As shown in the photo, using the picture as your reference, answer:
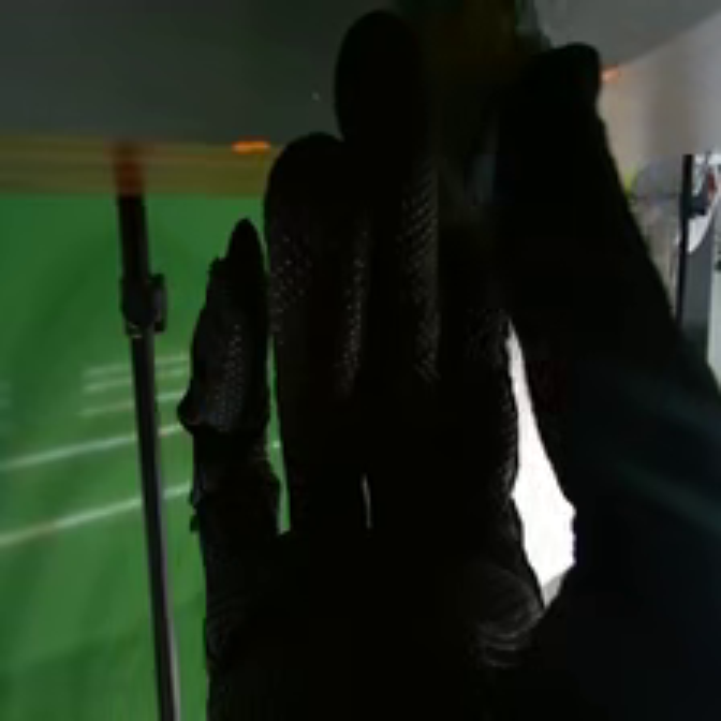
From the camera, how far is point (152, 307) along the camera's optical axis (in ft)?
1.061

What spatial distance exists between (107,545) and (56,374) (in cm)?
31.3

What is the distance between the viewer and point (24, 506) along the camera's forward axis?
98.2 cm

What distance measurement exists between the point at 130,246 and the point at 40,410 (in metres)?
0.974

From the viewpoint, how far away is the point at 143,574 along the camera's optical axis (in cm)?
113.3

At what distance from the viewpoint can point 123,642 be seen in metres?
1.113

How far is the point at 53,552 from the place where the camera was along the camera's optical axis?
1.017 m

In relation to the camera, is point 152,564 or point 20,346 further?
point 20,346

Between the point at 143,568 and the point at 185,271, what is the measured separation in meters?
0.539

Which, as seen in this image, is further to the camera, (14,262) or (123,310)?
(14,262)

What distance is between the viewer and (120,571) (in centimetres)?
110.2

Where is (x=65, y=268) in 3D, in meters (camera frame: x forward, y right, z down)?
(1.008, -0.834, -0.140)

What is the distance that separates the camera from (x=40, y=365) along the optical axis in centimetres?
99.0

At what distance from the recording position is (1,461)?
95.7cm

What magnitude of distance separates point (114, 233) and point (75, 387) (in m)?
0.272

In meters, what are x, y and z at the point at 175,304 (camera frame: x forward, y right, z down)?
(1.126, -0.587, -0.094)

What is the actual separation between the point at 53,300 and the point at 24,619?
0.498 meters

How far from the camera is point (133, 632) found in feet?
3.694

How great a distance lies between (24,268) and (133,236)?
37.82 inches

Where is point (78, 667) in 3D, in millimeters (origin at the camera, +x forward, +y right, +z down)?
(1060, -839, 513)

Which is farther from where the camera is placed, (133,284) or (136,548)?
(136,548)
